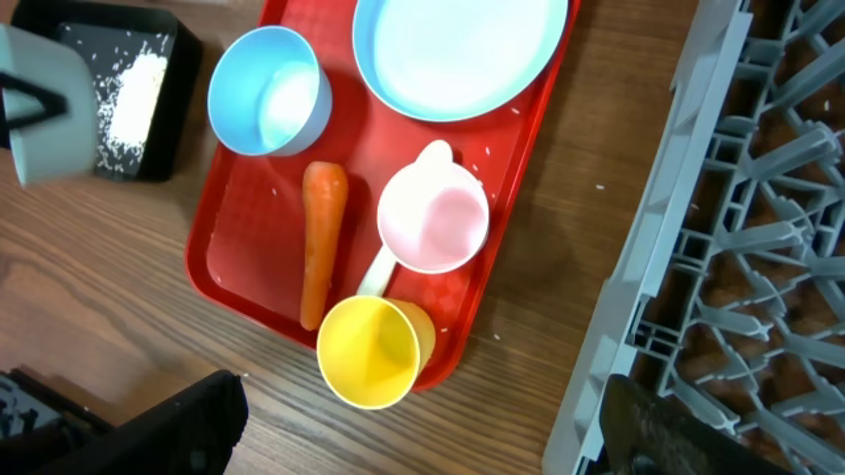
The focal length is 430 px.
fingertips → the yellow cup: 26.5cm
